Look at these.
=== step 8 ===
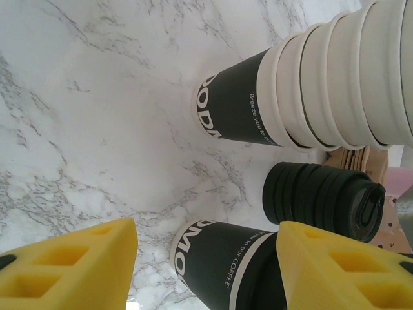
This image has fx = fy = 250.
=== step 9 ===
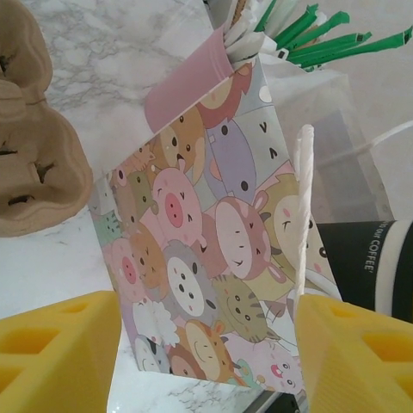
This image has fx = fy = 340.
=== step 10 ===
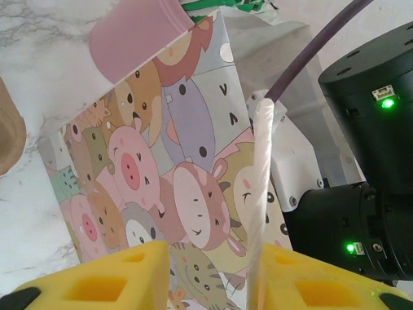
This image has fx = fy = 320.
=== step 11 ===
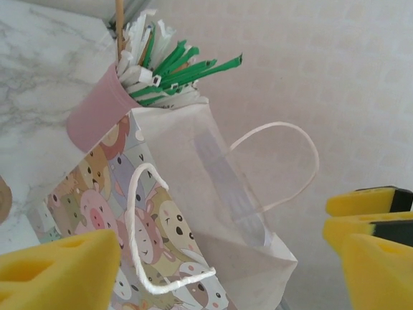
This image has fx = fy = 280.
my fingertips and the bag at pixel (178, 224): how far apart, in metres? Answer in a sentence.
From the fingertips, the distance to the bag at pixel (178, 224) comes to 0.134 metres.

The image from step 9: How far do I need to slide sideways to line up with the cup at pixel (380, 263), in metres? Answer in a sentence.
Measured left/right from the fingertips, the cup at pixel (380, 263) sits 0.090 metres right.

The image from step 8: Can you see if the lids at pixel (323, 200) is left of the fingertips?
Nope

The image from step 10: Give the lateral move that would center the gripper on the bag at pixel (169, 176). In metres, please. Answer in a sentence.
With respect to the gripper tips, the lateral displacement of the bag at pixel (169, 176) is 0.027 metres left.

